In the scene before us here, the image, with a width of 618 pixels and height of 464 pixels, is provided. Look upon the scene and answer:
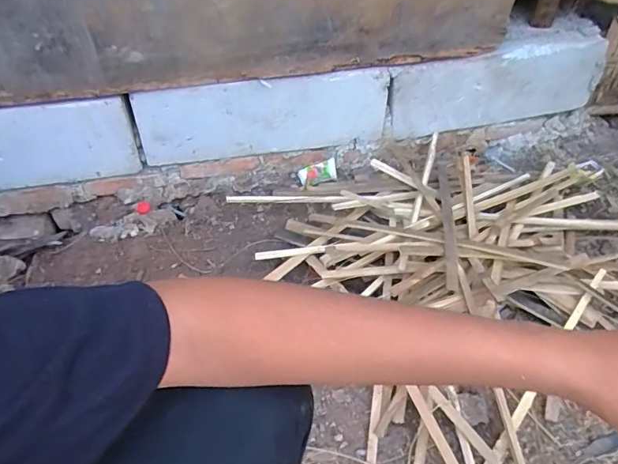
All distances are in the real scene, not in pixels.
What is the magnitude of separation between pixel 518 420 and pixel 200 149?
89.2 cm

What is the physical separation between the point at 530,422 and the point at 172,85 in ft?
3.182

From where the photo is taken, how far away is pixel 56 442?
0.243 meters

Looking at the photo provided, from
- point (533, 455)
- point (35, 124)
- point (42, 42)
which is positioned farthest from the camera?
point (35, 124)

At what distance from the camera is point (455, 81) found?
1115 millimetres

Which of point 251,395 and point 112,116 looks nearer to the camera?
point 251,395

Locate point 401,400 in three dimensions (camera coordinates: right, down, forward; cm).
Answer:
(15.7, 28.5, 75.8)

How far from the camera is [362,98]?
109.7 centimetres

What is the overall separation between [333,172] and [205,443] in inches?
35.89

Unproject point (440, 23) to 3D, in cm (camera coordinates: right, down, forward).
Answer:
(30.4, -48.4, 101.1)

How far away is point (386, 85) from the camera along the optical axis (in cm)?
108.6

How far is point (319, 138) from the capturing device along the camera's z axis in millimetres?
1158

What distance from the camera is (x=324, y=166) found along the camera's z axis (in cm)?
115.7

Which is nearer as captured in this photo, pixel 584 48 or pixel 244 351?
pixel 244 351

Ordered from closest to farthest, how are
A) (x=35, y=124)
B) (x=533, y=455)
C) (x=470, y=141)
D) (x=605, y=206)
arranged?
(x=533, y=455) < (x=35, y=124) < (x=605, y=206) < (x=470, y=141)

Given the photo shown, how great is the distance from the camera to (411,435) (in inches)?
29.74

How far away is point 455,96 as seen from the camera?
3.752 ft

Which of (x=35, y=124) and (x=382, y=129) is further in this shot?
(x=382, y=129)

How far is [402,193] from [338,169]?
0.736ft

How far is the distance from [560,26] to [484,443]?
1.120 metres

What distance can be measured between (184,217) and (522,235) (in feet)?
2.652

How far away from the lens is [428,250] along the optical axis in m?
0.798

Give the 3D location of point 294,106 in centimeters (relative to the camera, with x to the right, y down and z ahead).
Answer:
(-3.5, -30.5, 107.6)
